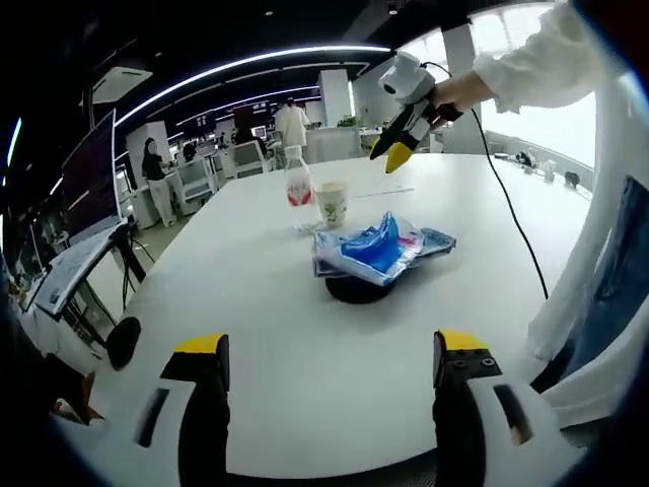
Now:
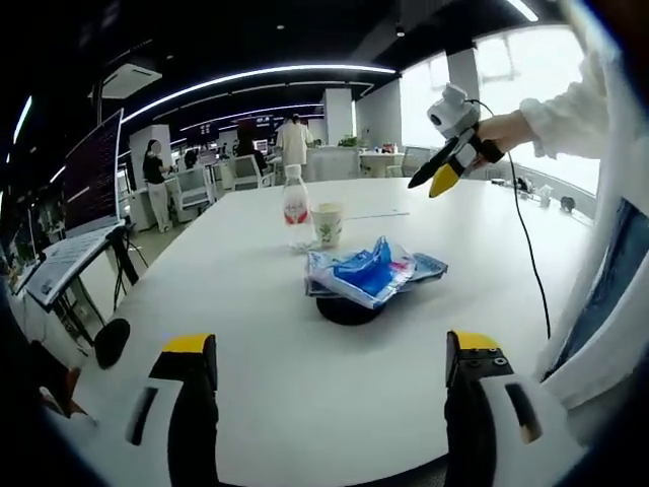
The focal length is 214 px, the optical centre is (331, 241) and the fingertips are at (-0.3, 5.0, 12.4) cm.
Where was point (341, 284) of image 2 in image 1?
[349, 262]
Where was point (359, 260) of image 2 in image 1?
[366, 237]
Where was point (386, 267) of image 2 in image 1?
[394, 243]
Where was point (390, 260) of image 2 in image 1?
[398, 236]
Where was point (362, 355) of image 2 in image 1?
[374, 334]
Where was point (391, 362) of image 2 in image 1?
[405, 340]
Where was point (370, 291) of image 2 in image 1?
[380, 268]
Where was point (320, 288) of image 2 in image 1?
[329, 268]
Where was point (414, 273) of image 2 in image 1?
[422, 248]
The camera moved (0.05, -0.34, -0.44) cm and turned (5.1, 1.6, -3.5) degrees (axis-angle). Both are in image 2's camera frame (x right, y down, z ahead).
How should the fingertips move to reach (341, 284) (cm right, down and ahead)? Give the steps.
Match in image 1: (349, 262)
Lens distortion: small
Without the rotation = (349, 262) rotated by (-5.1, -1.6, 3.5) degrees = (341, 282)
Parallax in y = 282 − 284 = -2 px, too small to triangulate
Estimated depth ≈ 23.5 cm
Right of the camera = (x − centre x) × depth ÷ focal length = (341 − 331) × 23.5 ÷ 214 = 1.1 cm
Down from the camera = (y − centre y) × depth ÷ focal length = (284 − 241) × 23.5 ÷ 214 = 4.7 cm
From the fingertips = (right, down, depth) − fingertips = (1.1, 4.7, 23.5) − (-0.3, 5.0, 12.4) = (1.4, -0.3, 11.1) cm
Would the fingertips close on that exact spot? no
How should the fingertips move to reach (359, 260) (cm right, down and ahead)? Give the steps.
Match in image 1: (366, 237)
Lens distortion: small
Without the rotation = (366, 237) rotated by (-5.1, -1.6, 3.5) degrees = (360, 258)
Parallax in y = 258 − 260 = -2 px, too small to triangulate
Estimated depth ≈ 33.9 cm
Right of the camera = (x − centre x) × depth ÷ focal length = (359 − 331) × 33.9 ÷ 214 = 4.4 cm
Down from the camera = (y − centre y) × depth ÷ focal length = (260 − 241) × 33.9 ÷ 214 = 3.0 cm
From the fingertips = (right, down, depth) − fingertips = (4.4, 3.0, 33.9) − (-0.3, 5.0, 12.4) = (4.7, -2.0, 21.5) cm
Would the fingertips close on that exact spot? no
